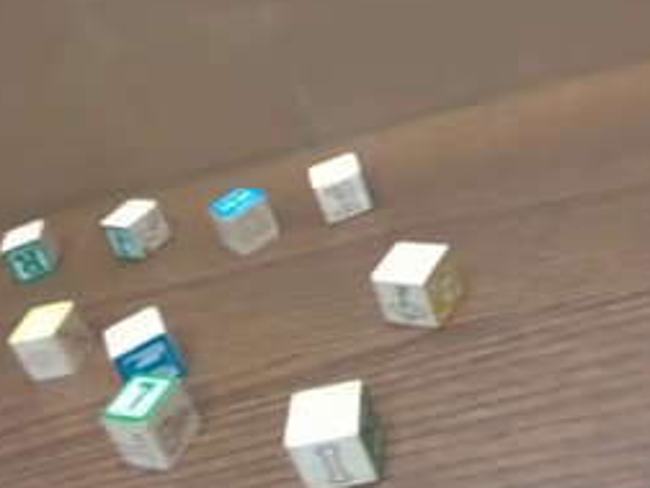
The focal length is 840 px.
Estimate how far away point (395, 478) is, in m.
0.334
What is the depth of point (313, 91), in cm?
64.7
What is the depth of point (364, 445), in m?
0.329
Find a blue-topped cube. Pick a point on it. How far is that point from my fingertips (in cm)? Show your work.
Where the fingertips would meet: at (344, 461), depth ~ 9.5 cm
Blue-topped cube: at (243, 218), depth ~ 52.9 cm
Ahead = object depth - fingertip depth = 52.9 - 9.5 = 43.4 cm
Right of the fingertips ~ -6.5 cm
Down from the fingertips ~ 0.6 cm
Distance = sqrt(ahead**2 + right**2 + down**2) = sqrt(43.4**2 + (-6.5)**2 + 0.6**2) = 43.9 cm
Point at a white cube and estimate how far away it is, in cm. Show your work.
Position in the image: (334, 432)
Opposite edges: (284, 445), (368, 431)
Apparent span = sqrt((368 - 284)**2 + (445 - 431)**2) = 85 px
Actual span ~ 3.4 cm
Depth = focal length * actual span / apparent span = 840 * 3.4 / 85 = 33.6 cm
